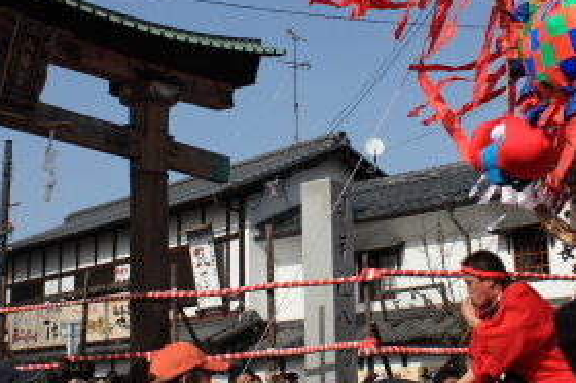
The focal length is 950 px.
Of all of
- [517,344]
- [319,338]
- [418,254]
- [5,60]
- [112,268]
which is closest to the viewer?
[517,344]

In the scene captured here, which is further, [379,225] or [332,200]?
[379,225]

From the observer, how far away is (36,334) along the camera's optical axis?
23.8m

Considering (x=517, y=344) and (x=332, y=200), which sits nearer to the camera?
(x=517, y=344)

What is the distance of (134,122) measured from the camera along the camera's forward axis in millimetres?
10982

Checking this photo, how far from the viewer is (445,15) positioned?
13.5 ft

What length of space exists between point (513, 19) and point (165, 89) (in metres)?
7.53

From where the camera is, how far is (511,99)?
13.5ft

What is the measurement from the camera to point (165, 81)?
11.1 metres

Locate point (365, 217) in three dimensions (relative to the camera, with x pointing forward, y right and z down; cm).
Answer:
(2236, 182, 60)

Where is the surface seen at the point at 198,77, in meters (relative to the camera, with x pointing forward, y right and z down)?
(11.55, -1.09, -1.40)

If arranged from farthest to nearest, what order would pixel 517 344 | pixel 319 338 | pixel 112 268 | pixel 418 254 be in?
pixel 112 268, pixel 418 254, pixel 319 338, pixel 517 344

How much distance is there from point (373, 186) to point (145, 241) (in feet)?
49.2

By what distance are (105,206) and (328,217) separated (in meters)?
27.5

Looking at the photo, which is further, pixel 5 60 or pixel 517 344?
pixel 5 60

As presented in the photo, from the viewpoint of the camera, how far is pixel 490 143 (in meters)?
3.80

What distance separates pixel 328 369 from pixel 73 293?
2080cm

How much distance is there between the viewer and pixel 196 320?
2526cm

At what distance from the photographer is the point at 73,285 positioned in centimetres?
2841

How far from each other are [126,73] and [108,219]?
17.8 m

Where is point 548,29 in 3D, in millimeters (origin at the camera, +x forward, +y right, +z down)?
(3625, 1017, -630)

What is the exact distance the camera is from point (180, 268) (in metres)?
24.0

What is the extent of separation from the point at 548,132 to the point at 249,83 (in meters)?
8.43
